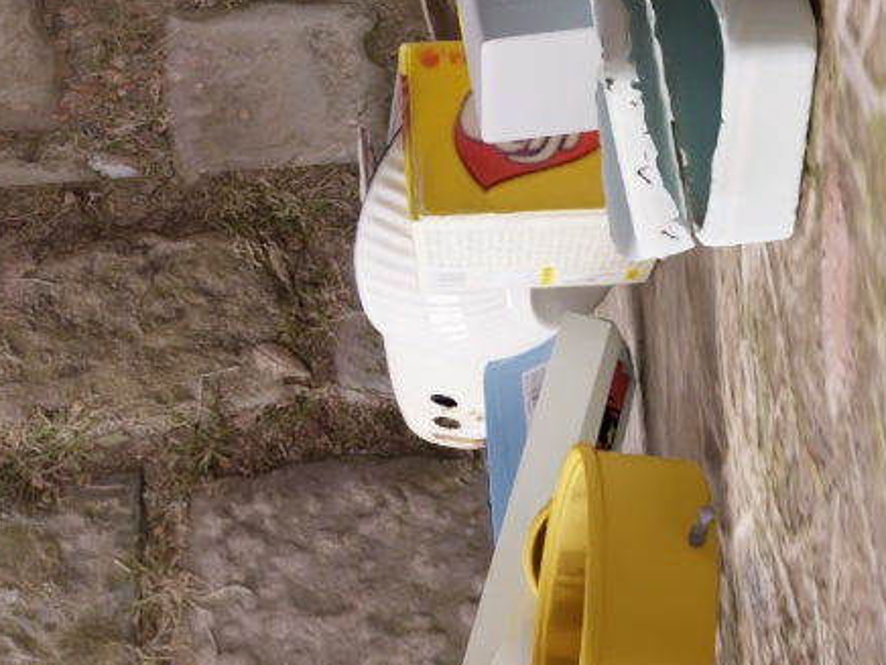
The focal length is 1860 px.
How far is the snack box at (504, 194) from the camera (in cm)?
61.7
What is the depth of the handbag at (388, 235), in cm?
97.1
